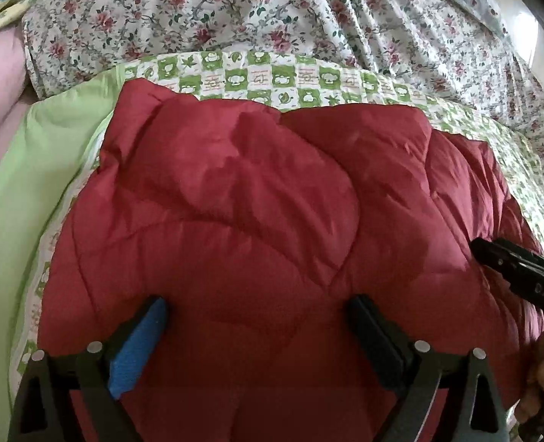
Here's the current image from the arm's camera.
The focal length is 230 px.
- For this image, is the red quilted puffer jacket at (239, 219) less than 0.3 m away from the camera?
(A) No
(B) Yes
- B
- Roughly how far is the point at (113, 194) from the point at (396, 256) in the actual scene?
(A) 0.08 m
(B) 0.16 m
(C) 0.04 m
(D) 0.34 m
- B
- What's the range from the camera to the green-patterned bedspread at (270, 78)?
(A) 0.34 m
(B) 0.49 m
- A
